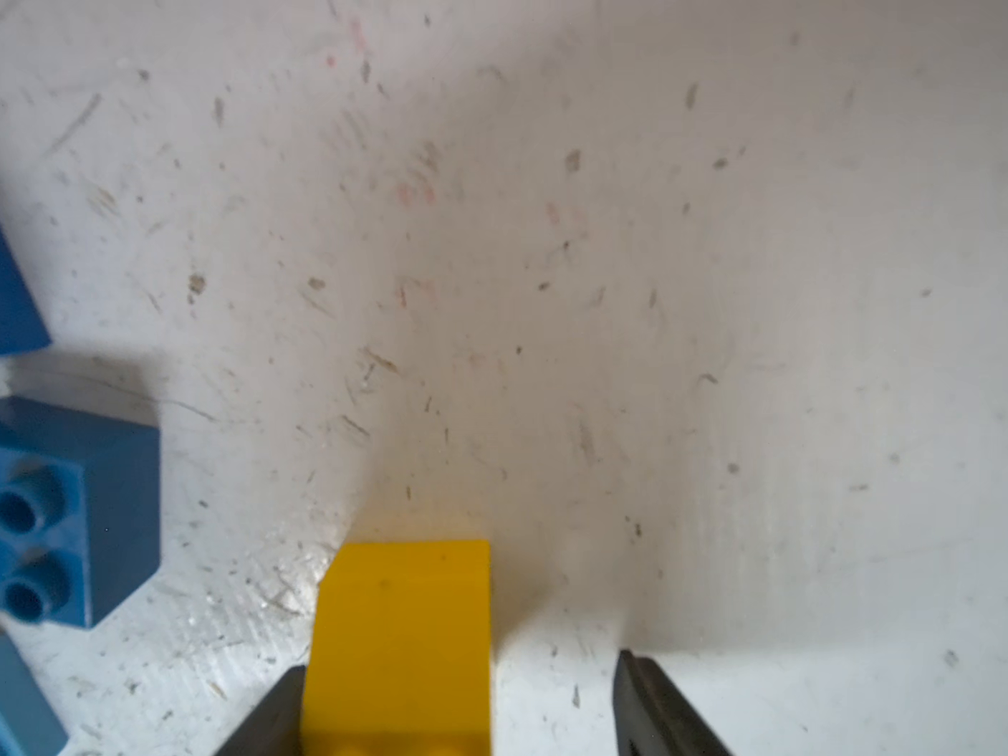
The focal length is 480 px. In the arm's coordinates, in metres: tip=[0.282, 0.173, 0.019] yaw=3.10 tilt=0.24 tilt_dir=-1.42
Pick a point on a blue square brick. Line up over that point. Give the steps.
Blue square brick: pixel (31, 514)
Going straight down, the gripper lands at: (466, 695)
Error right in the picture ≈ -0.075 m
Error up in the picture ≈ 0.038 m
Picture right, in the arm's axes = (cos(yaw), sin(yaw)) = (cos(3.10), sin(3.10)) = (-0.999, 0.042)
Picture up, in the arm's axes = (-sin(yaw), cos(yaw)) = (-0.042, -0.999)
Move = error right × picture right + error up × picture up = -0.075 × (-0.999, 0.042) + 0.038 × (-0.042, -0.999) = (0.073, -0.041) m
New position = tip + move = (0.282, 0.173) + (0.073, -0.041) = (0.355, 0.132) m
Length of the move = √(0.073² + (-0.041)²) = 0.084 m
Already lined up (within 0.02 m)? 0.084 ≥ 0.02, so no
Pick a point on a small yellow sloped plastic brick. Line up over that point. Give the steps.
Small yellow sloped plastic brick: pixel (403, 671)
Going straight down, the gripper lands at: (466, 695)
Error right in the picture ≈ -0.009 m
Error up in the picture ≈ 0.019 m
Picture right, in the arm's axes = (cos(yaw), sin(yaw)) = (cos(3.10), sin(3.10)) = (-0.999, 0.042)
Picture up, in the arm's axes = (-sin(yaw), cos(yaw)) = (-0.042, -0.999)
Move = error right × picture right + error up × picture up = -0.009 × (-0.999, 0.042) + 0.019 × (-0.042, -0.999) = (0.008, -0.019) m
New position = tip + move = (0.282, 0.173) + (0.008, -0.019) = (0.290, 0.154) m
Length of the move = √(0.008² + (-0.019)²) = 0.021 m
Already lined up (within 0.02 m)? 0.021 ≥ 0.02, so no
